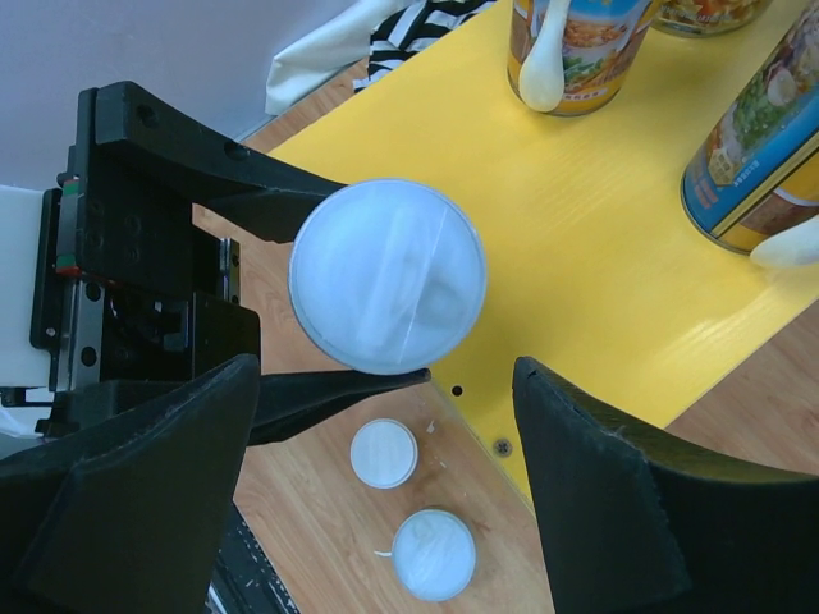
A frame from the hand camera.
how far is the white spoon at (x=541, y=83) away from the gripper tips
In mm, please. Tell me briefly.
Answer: The white spoon at (x=541, y=83) lies roughly 174 mm from the fingertips.
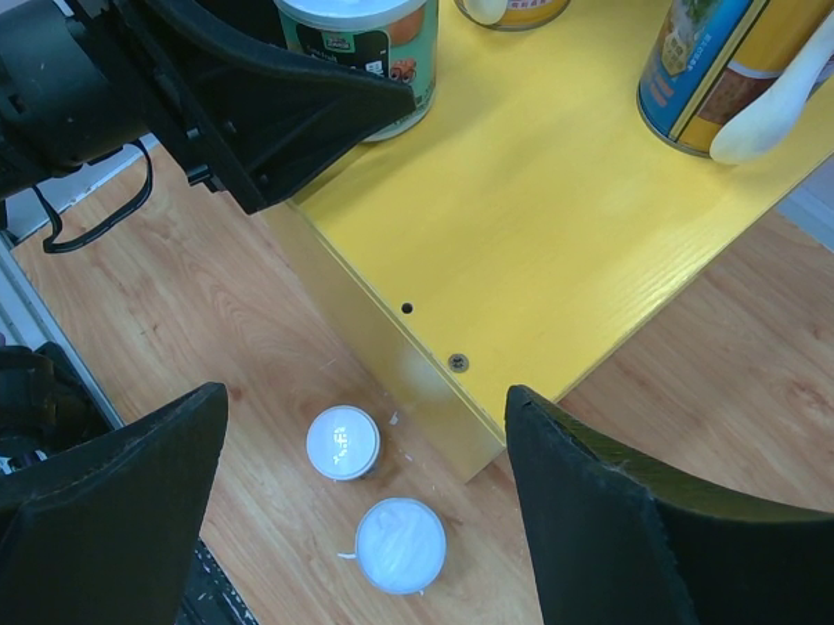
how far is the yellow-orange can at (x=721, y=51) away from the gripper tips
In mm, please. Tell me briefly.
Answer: The yellow-orange can at (x=721, y=51) lies roughly 185 mm from the fingertips.
